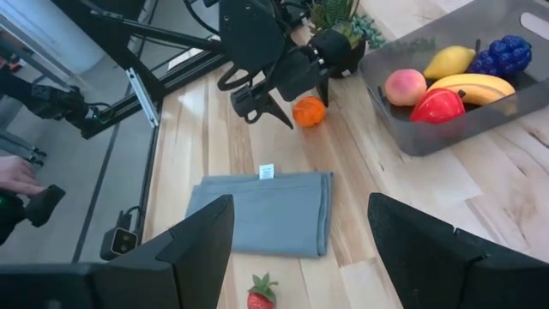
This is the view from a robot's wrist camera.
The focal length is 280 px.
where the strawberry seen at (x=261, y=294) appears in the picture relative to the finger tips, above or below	below
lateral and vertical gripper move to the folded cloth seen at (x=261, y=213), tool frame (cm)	left: 3.2, down: 15.9
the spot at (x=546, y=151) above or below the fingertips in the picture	above
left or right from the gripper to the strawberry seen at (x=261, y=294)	left
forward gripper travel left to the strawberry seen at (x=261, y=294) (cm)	14.1
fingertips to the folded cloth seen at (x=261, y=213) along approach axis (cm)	24.6
